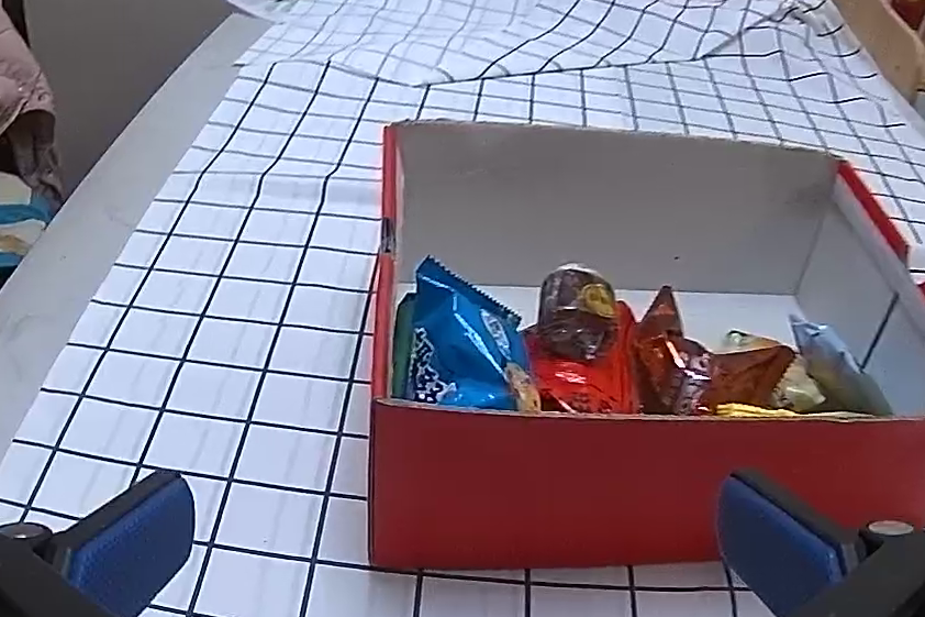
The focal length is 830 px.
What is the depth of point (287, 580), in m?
0.33
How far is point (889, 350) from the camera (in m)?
0.40
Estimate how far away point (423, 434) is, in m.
0.28
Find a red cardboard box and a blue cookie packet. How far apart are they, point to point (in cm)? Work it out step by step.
Red cardboard box: at (755, 235), depth ≈ 49.2 cm
Blue cookie packet: at (468, 354), depth ≈ 31.7 cm
Difference across the image ≈ 19.0 cm
Depth difference = 49.2 - 31.7 = 17.5 cm
Distance = √(difference across the image² + depth difference²) = √(19.0² + 17.5²) = 25.8 cm
